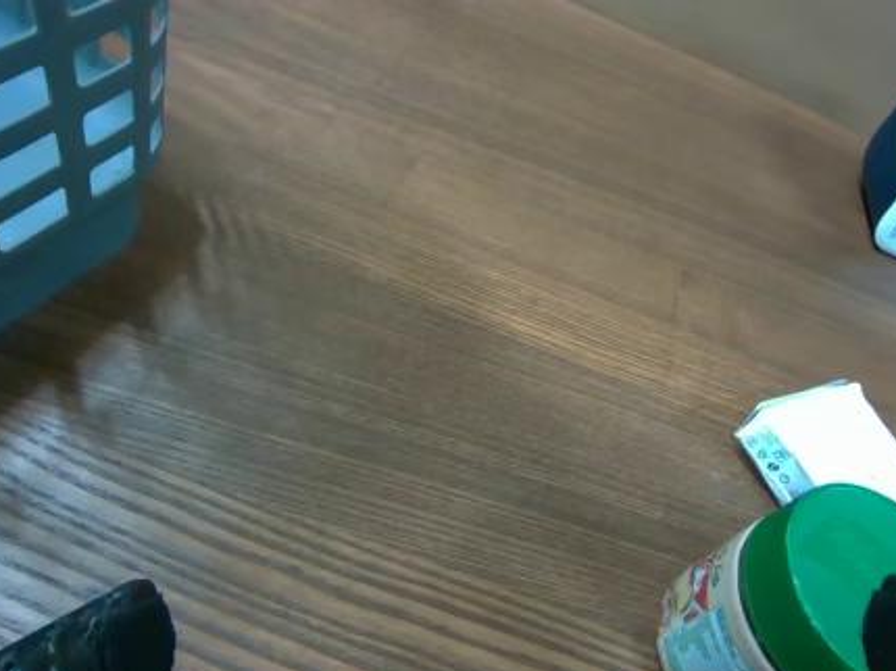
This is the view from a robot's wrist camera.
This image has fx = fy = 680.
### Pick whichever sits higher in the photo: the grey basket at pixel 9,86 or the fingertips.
the grey basket at pixel 9,86

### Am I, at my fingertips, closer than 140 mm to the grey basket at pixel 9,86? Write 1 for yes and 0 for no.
0

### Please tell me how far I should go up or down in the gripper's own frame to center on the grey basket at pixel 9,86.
63 mm up

